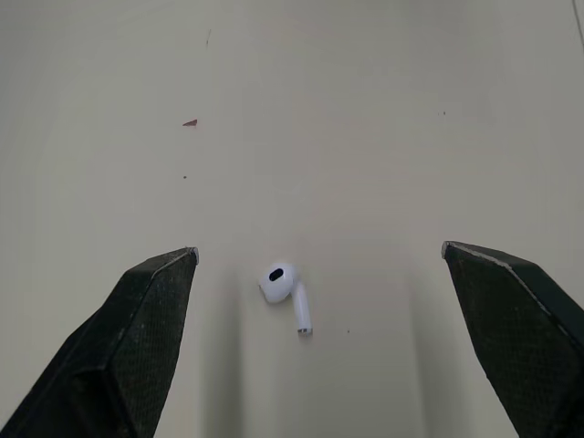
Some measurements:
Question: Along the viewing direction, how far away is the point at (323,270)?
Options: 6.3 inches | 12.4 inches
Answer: 6.3 inches

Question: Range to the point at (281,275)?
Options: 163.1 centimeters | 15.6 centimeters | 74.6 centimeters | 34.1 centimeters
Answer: 15.6 centimeters

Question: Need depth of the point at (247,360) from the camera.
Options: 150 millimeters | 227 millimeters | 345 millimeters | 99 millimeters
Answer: 150 millimeters

